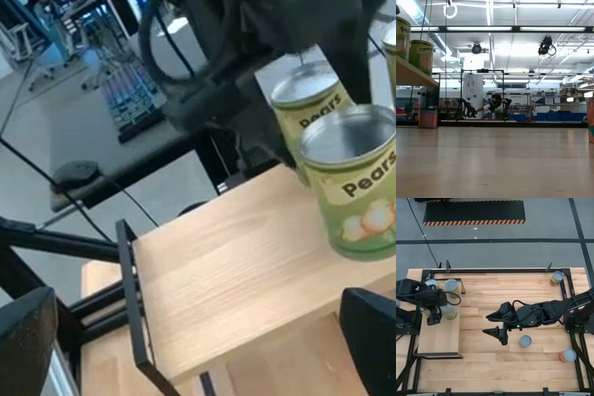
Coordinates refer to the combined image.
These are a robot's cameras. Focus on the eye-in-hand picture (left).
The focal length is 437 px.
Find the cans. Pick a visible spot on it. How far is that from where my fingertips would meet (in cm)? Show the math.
Where the fingertips would meet: pixel (205, 304), depth ~ 10.9 cm
Cans: pixel (357, 179), depth ~ 29.1 cm
Forward = object depth - fingertip depth = 29.1 - 10.9 = 18.2 cm
Right of the fingertips ~ 12.0 cm
Down from the fingertips ~ -5.2 cm
Distance = sqrt(forward**2 + right**2 + down**2) = sqrt(18.2**2 + 12.0**2 + (-5.2)**2) = 22.4 cm
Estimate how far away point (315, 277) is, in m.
0.351
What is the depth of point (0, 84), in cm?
533.4
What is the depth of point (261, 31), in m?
0.268
